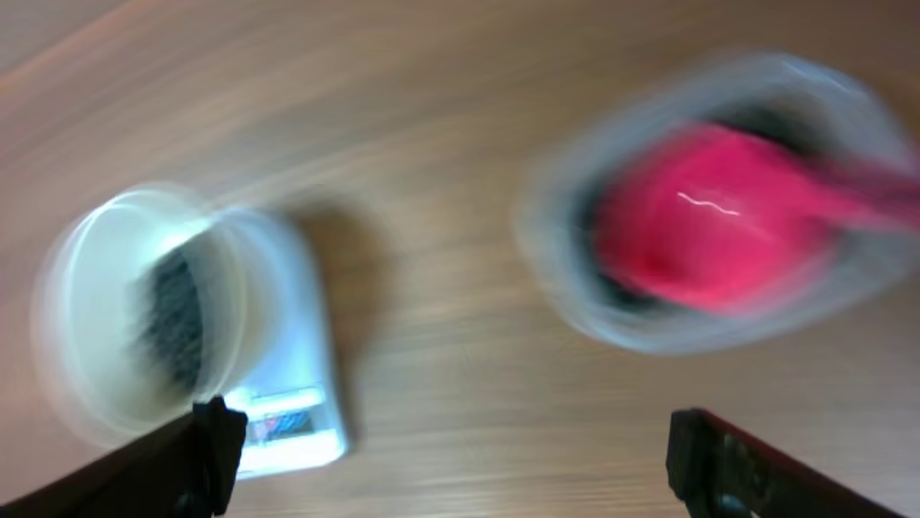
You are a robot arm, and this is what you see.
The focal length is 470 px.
For alignment with the scale at 285,396, is a rightward move of the end effector required?
no

Say the depth of the scale at 285,396. No need to be exact.
That's 37 centimetres.

